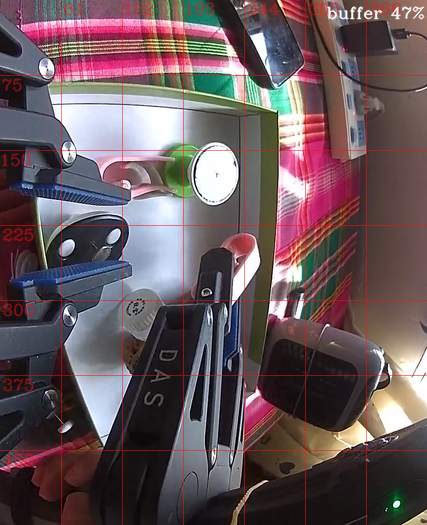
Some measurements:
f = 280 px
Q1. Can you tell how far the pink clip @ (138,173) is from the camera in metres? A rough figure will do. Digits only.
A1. 0.13

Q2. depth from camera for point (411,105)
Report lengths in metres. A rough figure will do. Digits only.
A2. 0.30

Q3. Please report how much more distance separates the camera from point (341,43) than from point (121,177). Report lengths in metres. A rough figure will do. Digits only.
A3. 0.10

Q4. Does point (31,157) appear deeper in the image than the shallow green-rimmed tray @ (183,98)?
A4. No.

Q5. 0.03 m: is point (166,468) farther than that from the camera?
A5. Yes.

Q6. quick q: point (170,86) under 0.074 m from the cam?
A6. No.

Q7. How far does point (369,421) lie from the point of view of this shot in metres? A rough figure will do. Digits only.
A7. 0.43

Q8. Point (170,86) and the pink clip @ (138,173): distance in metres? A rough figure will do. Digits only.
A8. 0.06

